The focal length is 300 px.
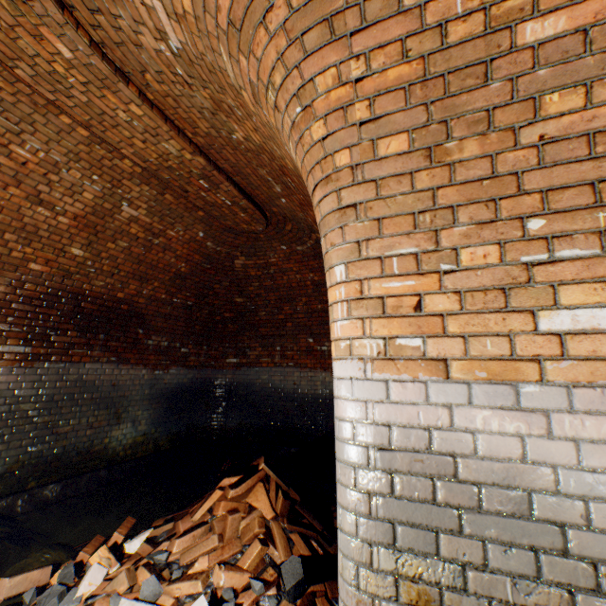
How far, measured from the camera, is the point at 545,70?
1168 millimetres

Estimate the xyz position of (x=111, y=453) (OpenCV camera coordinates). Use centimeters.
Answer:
(-321, 252, 508)

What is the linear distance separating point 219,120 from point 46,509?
17.3 feet

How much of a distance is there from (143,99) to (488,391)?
3.59 m

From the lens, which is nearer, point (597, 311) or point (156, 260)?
point (597, 311)

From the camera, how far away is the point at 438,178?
133 centimetres

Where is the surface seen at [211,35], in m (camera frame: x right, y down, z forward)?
(-0.55, -1.62, 1.83)

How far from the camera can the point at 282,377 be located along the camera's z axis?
6910 millimetres

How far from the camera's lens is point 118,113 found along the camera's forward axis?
297cm

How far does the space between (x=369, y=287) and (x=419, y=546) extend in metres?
1.05

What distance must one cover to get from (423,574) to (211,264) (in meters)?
5.99

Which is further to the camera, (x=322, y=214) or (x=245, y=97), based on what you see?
(x=245, y=97)

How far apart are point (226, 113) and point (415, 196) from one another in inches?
85.2

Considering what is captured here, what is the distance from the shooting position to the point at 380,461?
1.28m

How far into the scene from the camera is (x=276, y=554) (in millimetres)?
2379

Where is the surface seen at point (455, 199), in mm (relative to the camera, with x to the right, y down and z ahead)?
(659, -447, 1306)

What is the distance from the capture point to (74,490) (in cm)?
443

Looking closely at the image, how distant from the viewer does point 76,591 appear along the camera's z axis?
2160 mm

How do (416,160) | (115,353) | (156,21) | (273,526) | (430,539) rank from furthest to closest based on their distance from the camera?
(115,353), (273,526), (156,21), (416,160), (430,539)

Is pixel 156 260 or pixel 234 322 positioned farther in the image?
pixel 234 322

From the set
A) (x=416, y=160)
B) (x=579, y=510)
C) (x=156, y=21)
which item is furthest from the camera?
(x=156, y=21)

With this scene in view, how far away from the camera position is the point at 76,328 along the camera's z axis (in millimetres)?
4637

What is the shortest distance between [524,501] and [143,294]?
5.87m
